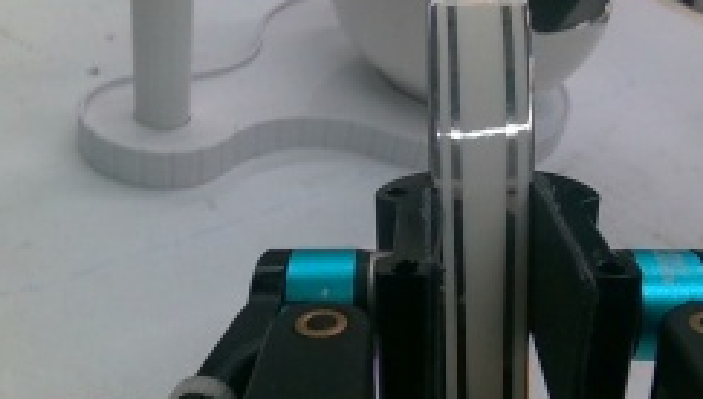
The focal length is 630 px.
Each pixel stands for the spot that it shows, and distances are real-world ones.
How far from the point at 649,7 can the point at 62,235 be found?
1.778ft

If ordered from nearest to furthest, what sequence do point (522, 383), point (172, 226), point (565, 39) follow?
point (522, 383) → point (172, 226) → point (565, 39)

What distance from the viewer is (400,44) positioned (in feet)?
0.875

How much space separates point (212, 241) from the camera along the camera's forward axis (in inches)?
8.80

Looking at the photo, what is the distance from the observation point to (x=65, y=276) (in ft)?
0.659

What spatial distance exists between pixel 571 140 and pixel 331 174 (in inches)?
5.69

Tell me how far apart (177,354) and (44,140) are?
0.113 meters

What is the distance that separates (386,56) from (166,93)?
0.308ft

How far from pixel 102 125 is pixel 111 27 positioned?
10.9cm

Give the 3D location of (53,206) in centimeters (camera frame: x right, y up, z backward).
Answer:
(-9.9, -0.3, -22.4)

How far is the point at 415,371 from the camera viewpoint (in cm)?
8.5

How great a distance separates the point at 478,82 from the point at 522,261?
2.8 cm

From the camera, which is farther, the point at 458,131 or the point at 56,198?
the point at 56,198

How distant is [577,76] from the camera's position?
400 millimetres

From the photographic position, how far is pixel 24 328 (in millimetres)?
184

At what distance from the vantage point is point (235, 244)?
0.224 metres

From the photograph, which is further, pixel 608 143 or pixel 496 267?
pixel 608 143

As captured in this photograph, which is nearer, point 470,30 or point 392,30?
point 470,30

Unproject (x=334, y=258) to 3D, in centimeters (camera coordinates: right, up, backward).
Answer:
(-0.2, -0.9, -9.1)

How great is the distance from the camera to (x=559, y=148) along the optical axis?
0.320 metres

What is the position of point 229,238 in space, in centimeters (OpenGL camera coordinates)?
(-4.1, -1.4, -22.6)

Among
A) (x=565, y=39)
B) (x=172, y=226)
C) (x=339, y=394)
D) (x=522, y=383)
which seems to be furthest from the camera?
(x=565, y=39)

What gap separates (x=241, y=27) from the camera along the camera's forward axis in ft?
1.100
